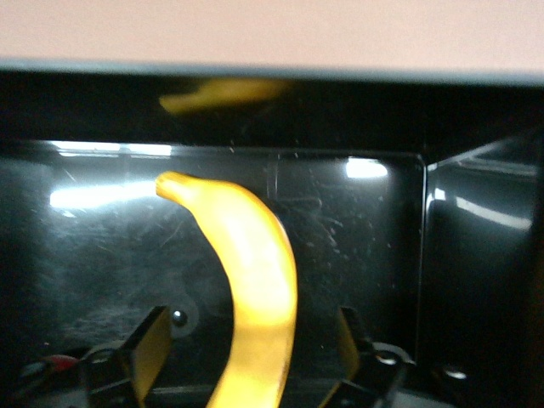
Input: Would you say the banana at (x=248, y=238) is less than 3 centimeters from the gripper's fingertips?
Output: no
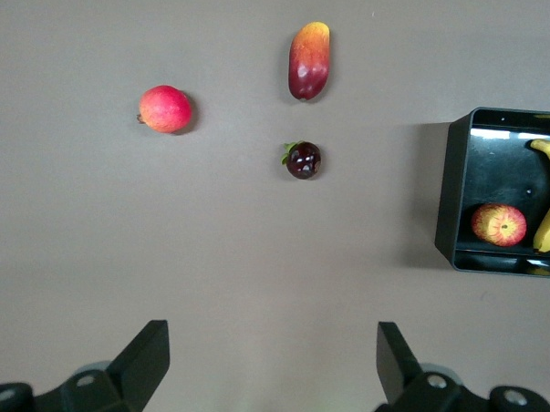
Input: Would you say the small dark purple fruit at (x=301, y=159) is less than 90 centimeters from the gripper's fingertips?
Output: yes
